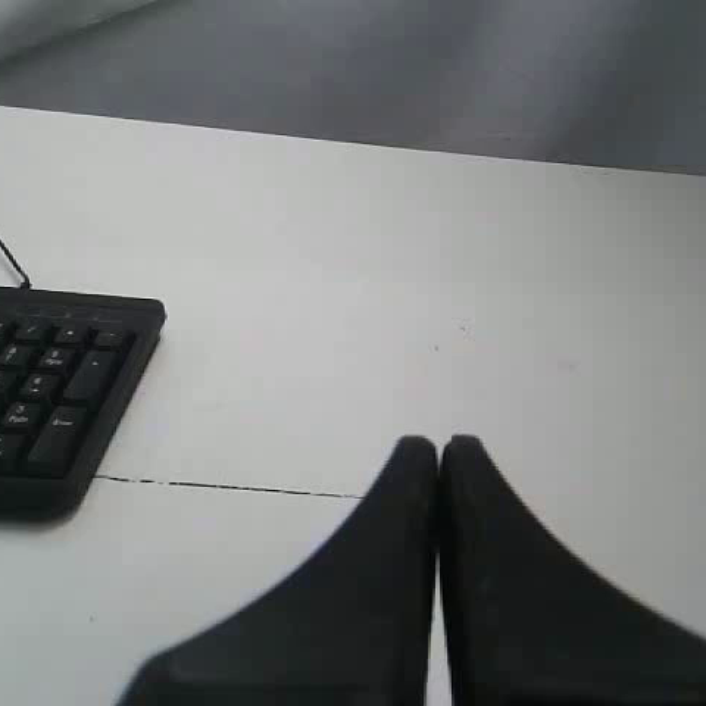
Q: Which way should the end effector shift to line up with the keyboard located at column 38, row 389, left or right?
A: left
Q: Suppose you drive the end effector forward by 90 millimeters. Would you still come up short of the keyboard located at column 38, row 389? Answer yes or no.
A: yes
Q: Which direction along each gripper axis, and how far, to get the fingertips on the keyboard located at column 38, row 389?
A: left: 179 millimeters, then down: 73 millimeters, then forward: 208 millimeters
